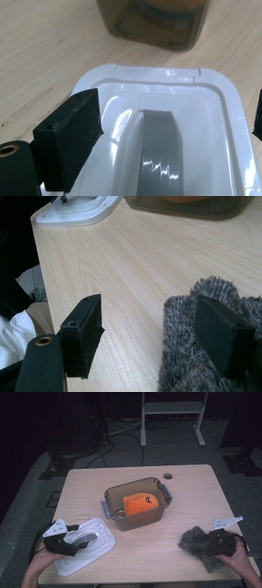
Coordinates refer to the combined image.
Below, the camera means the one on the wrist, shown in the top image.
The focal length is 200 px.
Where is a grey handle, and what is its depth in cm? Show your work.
Pixel: (160, 152)
Edges: (141, 152), (181, 152)
Size in pixels = 181 - 141 = 40 px
Actual size ≈ 2.7 cm
Distance = focal length · actual size / size in pixels = 200 · 2.7 / 40 = 13.5 cm
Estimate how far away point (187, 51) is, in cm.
25.5
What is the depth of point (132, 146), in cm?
17.7
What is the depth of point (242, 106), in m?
0.192
